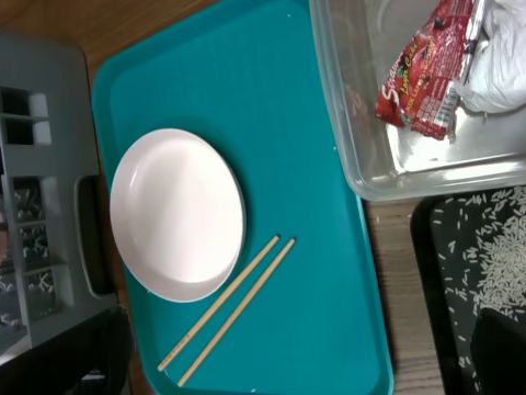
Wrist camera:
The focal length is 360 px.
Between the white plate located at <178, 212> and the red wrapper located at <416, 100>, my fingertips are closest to the red wrapper.
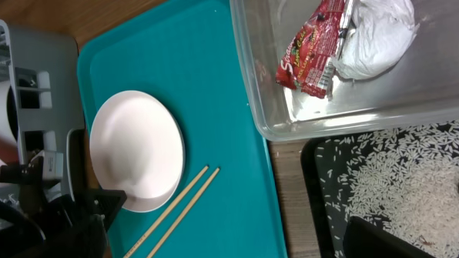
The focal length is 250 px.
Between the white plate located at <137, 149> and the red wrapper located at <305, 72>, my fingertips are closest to the red wrapper.
